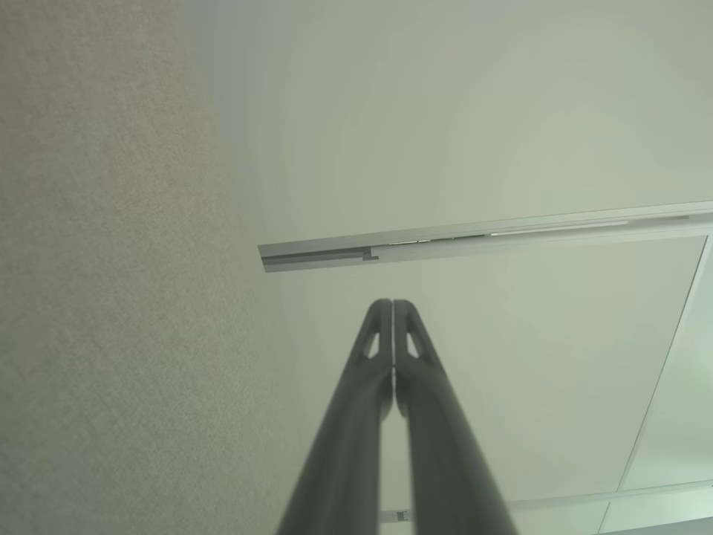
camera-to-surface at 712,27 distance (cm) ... 55
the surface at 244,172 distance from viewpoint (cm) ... 72
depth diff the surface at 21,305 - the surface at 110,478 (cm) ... -3
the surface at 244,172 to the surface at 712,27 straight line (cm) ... 87
